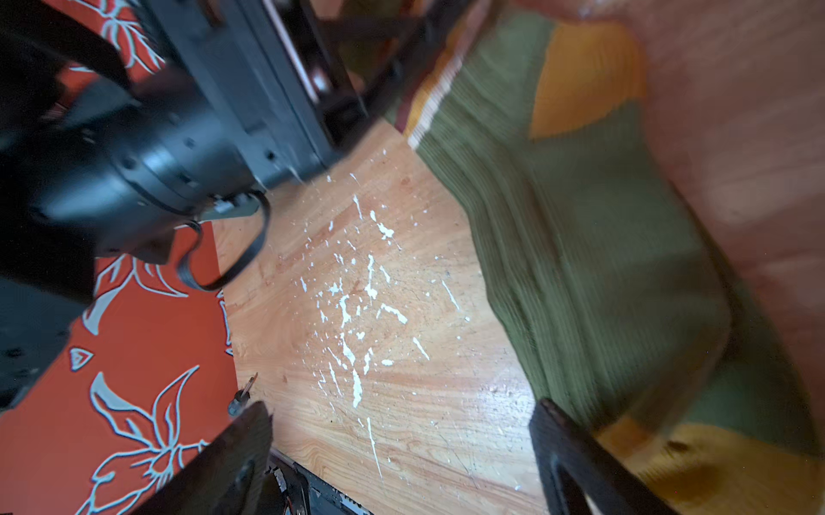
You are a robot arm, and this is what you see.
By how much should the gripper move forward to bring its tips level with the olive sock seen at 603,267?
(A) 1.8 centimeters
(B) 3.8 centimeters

(B) 3.8 centimeters

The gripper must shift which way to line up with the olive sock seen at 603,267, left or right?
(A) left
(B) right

(B) right

